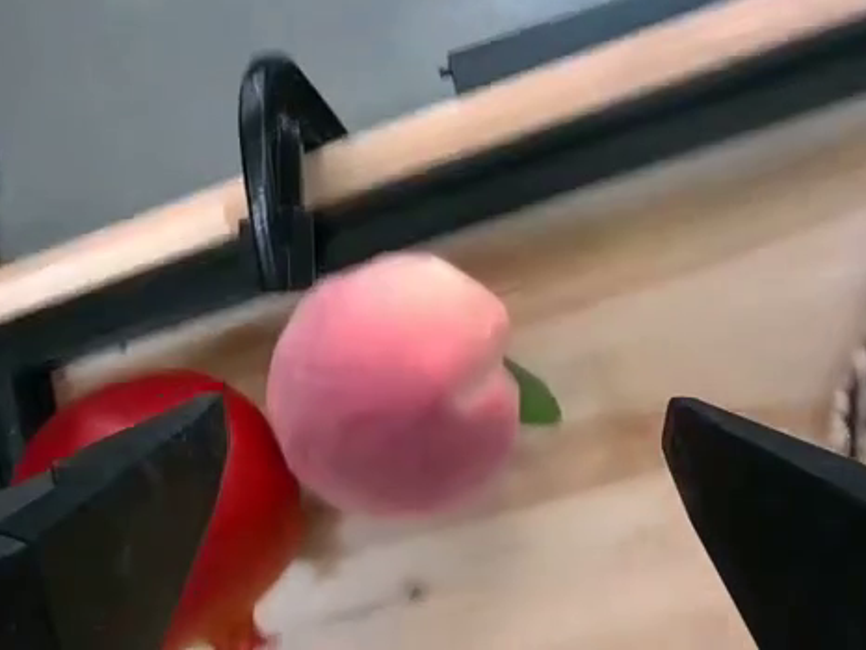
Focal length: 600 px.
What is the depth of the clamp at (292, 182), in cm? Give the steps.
Physical size ≈ 7.4 cm
Endpoints: (292, 62), (292, 290)
Apparent size = 290 - 62 = 228 px
Distance = focal length * physical size / apparent size = 600 * 7.4 / 228 = 19.5 cm
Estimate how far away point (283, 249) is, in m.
0.187
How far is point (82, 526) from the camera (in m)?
0.065
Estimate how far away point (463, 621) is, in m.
0.195
